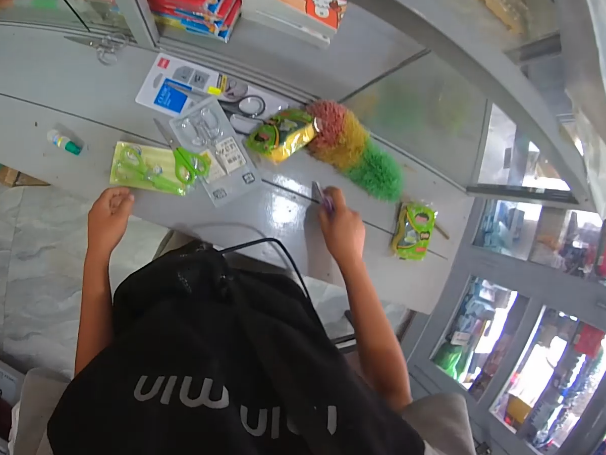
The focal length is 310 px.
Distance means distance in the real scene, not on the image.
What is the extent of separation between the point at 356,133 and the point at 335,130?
0.146ft

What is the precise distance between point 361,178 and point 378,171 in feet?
0.115

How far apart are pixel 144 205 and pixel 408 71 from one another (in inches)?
22.44

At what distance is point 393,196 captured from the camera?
569 millimetres

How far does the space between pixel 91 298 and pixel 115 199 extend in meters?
0.170

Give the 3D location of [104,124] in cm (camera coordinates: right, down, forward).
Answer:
(-34.0, -18.5, 44.1)

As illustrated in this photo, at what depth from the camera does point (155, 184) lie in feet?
1.561

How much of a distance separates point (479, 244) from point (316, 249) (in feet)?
3.852

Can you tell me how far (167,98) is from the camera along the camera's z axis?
1.529ft

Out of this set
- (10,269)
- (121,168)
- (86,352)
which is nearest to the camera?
(86,352)

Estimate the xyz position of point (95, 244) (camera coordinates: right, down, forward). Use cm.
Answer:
(-26.8, 2.3, 34.0)

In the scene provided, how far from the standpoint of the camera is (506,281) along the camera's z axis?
1.279 metres

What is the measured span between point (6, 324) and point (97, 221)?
1.618 meters

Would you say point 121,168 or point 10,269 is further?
point 10,269

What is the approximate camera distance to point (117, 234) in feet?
1.204

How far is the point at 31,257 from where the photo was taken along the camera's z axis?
1.055 metres

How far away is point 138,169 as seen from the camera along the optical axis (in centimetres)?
45.7

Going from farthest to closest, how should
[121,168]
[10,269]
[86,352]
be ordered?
1. [10,269]
2. [121,168]
3. [86,352]

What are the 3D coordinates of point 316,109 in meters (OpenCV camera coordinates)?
(0.028, -0.191, 0.486)

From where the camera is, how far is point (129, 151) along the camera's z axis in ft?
1.471

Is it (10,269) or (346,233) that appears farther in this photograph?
(10,269)

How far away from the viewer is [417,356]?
4.693ft
